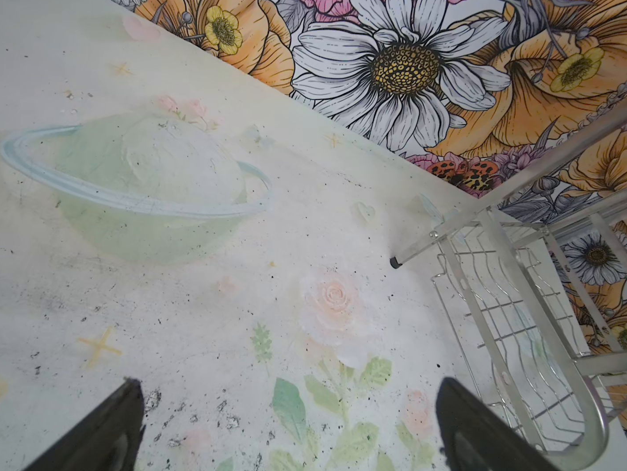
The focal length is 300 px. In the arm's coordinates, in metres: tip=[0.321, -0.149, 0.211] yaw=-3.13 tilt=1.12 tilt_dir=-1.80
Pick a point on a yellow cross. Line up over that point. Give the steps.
Yellow cross: at (94, 343)
Spot straight below the gripper: (183, 430)
Offset right in the picture: about -0.080 m
Offset up in the picture: about 0.056 m
Picture right, in the arm's axes = (cos(yaw), sin(yaw)) = (cos(-3.13), sin(-3.13)) = (-1.000, -0.012)
Picture up, in the arm's axes = (-sin(yaw), cos(yaw)) = (0.012, -1.000)
Move = offset right * picture right + offset up * picture up = -0.080 * (-1.000, -0.012) + 0.056 * (0.012, -1.000) = (0.081, -0.055) m
New position = tip + move = (0.321, -0.149) + (0.081, -0.055) = (0.402, -0.204) m
Length of the move = sqrt(0.081^2 + (-0.055)^2) = 0.098 m
Lined up to begin with (within 0.02 m)? 0.098 >= 0.02, so no
